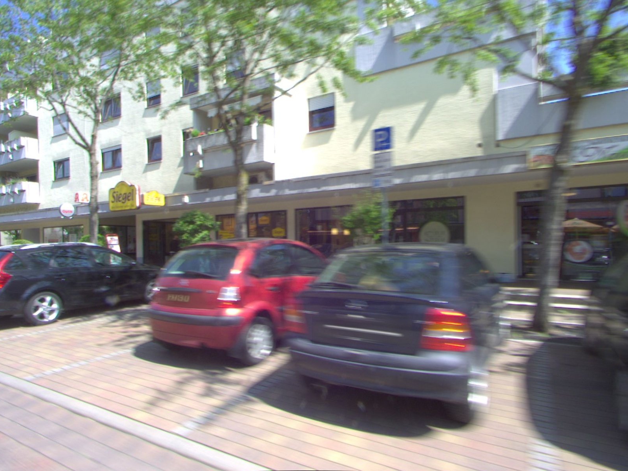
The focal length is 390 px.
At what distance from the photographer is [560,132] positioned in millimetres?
5738

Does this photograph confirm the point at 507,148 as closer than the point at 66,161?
Yes

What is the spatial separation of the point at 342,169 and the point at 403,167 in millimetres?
2198

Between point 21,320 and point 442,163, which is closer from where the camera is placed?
point 21,320

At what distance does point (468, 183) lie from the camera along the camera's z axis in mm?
10888

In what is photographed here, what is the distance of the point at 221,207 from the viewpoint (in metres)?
16.6

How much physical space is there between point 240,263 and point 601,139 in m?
10.2

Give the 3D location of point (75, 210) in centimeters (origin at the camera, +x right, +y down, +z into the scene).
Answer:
(-1173, -115, 1872)

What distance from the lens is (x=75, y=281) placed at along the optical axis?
25.5 ft

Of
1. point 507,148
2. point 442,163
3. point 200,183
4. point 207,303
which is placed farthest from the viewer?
point 200,183

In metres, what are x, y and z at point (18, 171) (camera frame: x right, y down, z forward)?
(-22.27, -4.66, 28.68)

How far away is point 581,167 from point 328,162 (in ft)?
25.5

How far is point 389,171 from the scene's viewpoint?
24.0 feet

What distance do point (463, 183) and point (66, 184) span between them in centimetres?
2311

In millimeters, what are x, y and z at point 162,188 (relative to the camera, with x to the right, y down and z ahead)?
(-7441, -2227, 18809)

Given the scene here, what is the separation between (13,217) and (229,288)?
24630 mm

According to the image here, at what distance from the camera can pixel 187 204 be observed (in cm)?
1488

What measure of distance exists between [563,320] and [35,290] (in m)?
9.71

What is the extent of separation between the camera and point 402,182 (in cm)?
1055

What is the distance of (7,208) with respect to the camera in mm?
27506

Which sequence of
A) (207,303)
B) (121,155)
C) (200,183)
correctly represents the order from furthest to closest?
(121,155)
(200,183)
(207,303)

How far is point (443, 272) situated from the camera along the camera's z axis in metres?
3.21

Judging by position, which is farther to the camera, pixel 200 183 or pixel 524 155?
pixel 200 183
